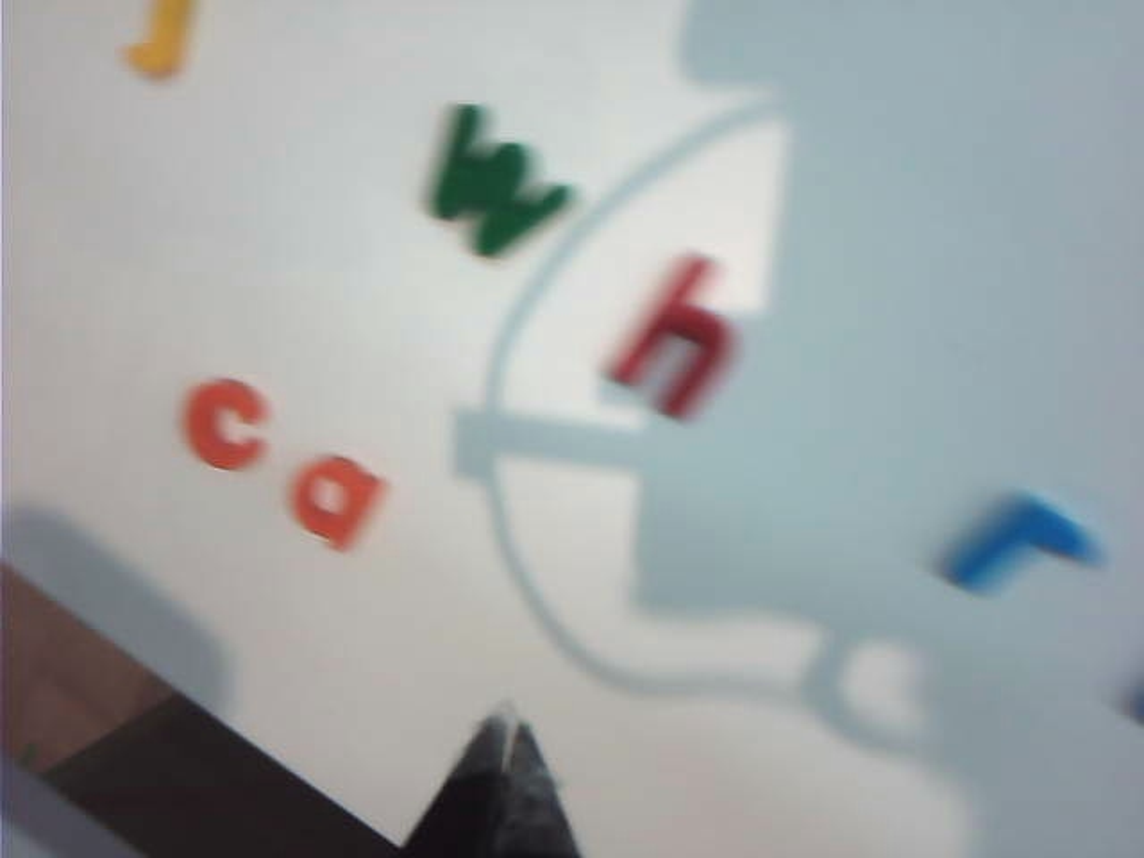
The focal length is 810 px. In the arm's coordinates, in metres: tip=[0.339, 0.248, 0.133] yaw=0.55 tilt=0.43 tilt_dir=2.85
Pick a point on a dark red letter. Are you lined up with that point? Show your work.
Dark red letter: at (676, 317)
Going straight down, the gripper lands at: (671, 501)
Gap right in the image ≈ 0.000 m
Gap up in the image ≈ 0.042 m
Image right, in the arm's axes = (cos(yaw), sin(yaw)) = (cos(0.55), sin(0.55)) = (0.853, 0.523)
Image up, in the arm's axes = (-sin(yaw), cos(yaw)) = (-0.523, 0.853)
Move = gap right × image right + gap up × image up = 0.000 × (0.853, 0.523) + 0.042 × (-0.523, 0.853) = (-0.022, 0.036) m
Goal = tip + move = (0.339, 0.248) + (-0.022, 0.036) = (0.317, 0.284) m
Distance to move = √((-0.022)² + 0.036²) = 0.042 m
Lined up (within 0.02 m)? 0.042 ≥ 0.02, so no
